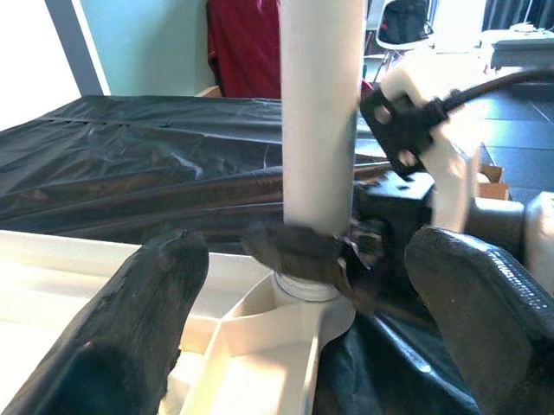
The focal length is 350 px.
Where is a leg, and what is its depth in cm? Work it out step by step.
Pixel: (319, 112)
Edges: (282, 117), (355, 117)
Size in the image = 355 − 282 = 73 px
Real size ≈ 3.0 cm
Depth = focal length × real size / size in the image = 350 × 3.0 / 73 = 14.4 cm
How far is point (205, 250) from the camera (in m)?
0.098
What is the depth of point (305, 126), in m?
0.143
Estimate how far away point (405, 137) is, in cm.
13.4
